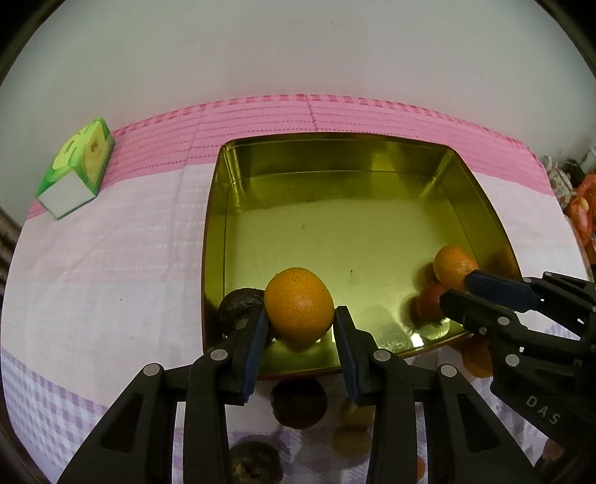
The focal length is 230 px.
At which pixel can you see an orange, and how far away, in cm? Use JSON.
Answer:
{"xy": [300, 303], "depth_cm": 10.6}

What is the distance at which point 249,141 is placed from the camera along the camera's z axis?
172 millimetres

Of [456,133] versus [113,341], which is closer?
[113,341]

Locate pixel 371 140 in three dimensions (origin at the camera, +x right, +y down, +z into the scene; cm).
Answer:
(6.6, -10.2, 18.4)

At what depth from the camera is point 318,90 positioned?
0.961 ft

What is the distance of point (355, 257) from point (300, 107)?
0.239 meters

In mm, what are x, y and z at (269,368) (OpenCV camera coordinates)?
(-19, 77, 138)

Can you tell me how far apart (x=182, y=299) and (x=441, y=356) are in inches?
8.19

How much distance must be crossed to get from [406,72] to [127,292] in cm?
47.1

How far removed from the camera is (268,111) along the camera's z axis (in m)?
0.273

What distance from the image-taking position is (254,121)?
262 mm

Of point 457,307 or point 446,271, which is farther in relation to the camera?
point 446,271

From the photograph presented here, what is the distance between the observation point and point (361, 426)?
108 millimetres

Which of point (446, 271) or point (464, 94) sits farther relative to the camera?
point (464, 94)

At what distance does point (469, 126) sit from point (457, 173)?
10.20 inches

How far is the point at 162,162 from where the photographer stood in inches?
8.86

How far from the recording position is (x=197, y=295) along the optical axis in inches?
6.26

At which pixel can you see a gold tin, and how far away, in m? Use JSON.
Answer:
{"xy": [260, 156], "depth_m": 0.187}

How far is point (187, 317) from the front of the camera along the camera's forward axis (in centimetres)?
15.1
